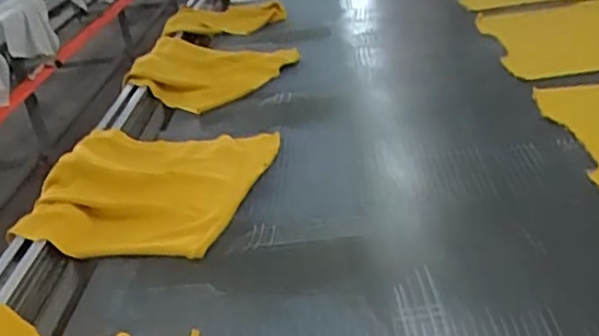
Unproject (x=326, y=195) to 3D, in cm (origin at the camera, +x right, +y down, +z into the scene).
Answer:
(4.0, 4.0, 100.8)

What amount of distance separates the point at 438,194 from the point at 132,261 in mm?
435

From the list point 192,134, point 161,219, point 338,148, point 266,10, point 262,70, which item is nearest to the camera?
point 161,219

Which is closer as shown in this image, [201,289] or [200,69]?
[201,289]

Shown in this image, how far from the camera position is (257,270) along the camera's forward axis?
2.708 ft

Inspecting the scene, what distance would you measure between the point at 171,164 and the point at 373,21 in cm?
115.0

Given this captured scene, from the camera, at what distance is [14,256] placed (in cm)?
88.7

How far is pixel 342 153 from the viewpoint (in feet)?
3.60

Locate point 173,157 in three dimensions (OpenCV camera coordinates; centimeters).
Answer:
(-20.6, -1.8, 110.7)

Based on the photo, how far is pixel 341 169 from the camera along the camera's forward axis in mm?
1062

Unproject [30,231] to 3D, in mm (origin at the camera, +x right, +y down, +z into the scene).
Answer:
(-371, 87, 933)

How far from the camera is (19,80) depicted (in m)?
2.60

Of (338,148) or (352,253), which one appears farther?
(338,148)

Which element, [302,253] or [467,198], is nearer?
[302,253]

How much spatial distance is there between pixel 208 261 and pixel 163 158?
332 millimetres

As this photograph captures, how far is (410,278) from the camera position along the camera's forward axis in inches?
30.95

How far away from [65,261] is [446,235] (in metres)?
0.52

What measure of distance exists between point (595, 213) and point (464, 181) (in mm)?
184

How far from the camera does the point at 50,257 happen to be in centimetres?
87.6

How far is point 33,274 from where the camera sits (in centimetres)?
85.2

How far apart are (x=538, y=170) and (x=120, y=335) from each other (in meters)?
0.62

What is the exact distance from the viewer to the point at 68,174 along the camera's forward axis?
1028 mm

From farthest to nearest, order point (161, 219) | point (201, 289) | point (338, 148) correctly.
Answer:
point (338, 148)
point (161, 219)
point (201, 289)
